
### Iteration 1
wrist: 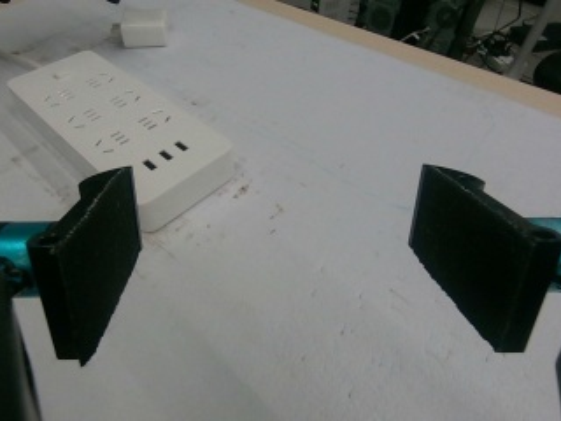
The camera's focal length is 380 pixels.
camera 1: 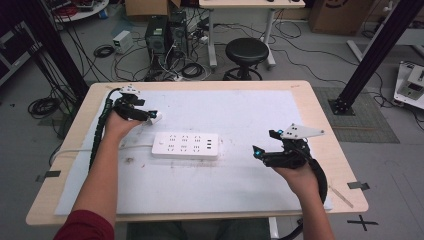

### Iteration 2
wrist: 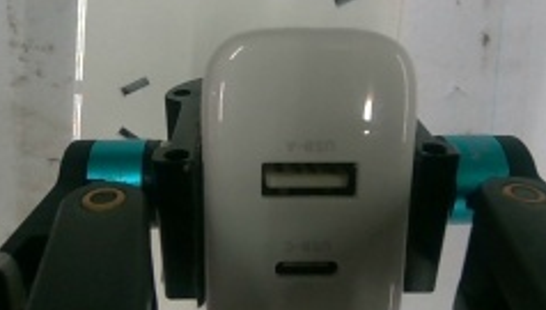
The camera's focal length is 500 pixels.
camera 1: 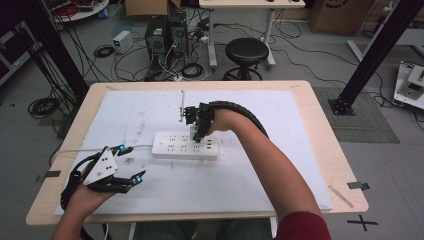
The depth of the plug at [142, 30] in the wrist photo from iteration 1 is 16 in.
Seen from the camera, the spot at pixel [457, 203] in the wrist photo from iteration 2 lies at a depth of 3 in.
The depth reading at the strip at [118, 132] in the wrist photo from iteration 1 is 11 in.
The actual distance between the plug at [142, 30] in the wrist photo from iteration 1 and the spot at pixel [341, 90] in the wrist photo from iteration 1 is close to 9 in.
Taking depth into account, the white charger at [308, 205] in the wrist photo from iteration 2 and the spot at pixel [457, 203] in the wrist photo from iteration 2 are 1 in apart.
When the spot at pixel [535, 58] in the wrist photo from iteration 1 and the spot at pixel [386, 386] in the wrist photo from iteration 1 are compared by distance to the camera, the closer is the spot at pixel [386, 386] in the wrist photo from iteration 1.
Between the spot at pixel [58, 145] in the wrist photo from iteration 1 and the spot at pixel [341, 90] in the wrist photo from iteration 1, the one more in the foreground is the spot at pixel [58, 145] in the wrist photo from iteration 1.
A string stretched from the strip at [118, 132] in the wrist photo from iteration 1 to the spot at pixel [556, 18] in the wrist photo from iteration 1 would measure 68 in.
